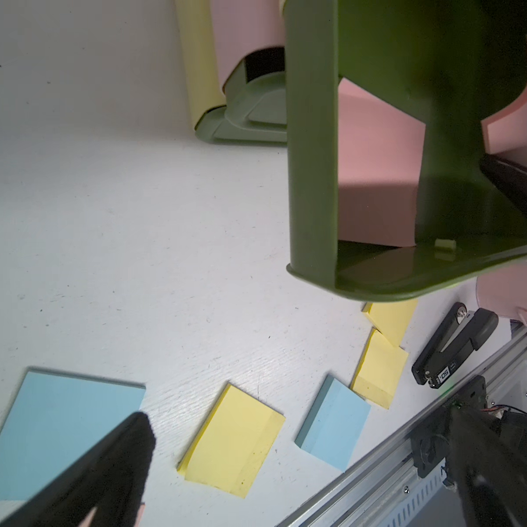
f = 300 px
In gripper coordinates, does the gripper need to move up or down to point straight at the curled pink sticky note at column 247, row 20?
Up.
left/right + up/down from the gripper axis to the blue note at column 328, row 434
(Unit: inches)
0.9 in to the right / 9.0 in down.
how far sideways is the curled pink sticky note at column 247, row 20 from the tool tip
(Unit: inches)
1.2 in to the left.
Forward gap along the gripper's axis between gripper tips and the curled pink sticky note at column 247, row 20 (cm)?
Roughly 12.0 cm.
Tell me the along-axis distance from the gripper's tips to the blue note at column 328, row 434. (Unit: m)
Roughly 0.153 m.
